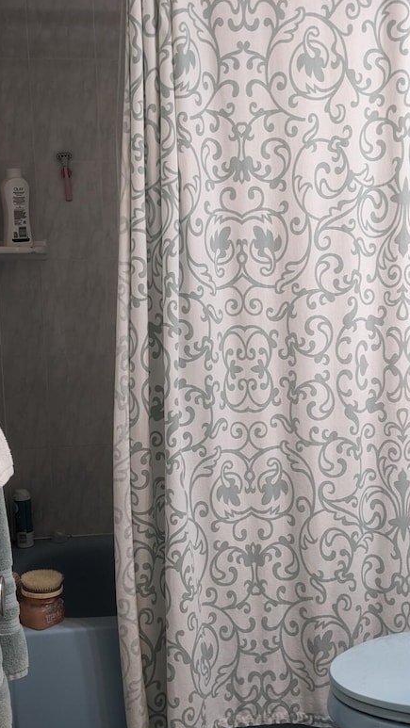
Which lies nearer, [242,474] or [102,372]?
[242,474]

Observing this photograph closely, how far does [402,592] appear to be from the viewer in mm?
2177

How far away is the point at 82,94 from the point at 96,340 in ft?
2.61

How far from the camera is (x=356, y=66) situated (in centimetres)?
201

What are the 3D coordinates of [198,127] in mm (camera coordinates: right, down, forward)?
(-16, -538, 1949)

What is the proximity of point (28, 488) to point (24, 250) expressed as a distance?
810 mm

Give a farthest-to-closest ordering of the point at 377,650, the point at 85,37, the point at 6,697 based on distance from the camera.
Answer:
1. the point at 85,37
2. the point at 377,650
3. the point at 6,697

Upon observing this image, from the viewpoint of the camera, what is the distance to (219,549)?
2.07 m

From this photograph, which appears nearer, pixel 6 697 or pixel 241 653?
pixel 6 697

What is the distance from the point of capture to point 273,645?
2133 mm

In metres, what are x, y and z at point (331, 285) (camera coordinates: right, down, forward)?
(0.30, -0.19, 2.05)

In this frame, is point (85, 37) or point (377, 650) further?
point (85, 37)

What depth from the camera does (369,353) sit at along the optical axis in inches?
82.1

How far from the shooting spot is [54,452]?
2.85m

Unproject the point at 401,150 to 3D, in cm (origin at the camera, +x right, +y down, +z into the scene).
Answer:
(47, -51, 205)

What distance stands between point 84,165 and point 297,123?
39.1 inches

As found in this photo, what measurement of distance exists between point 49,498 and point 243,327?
117cm

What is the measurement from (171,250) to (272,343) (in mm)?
338

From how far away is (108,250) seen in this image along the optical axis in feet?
9.26

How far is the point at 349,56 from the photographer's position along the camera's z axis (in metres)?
2.00

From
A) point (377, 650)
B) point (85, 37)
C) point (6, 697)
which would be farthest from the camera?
point (85, 37)

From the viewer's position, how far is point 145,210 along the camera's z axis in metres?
1.96

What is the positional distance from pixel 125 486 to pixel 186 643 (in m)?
0.41
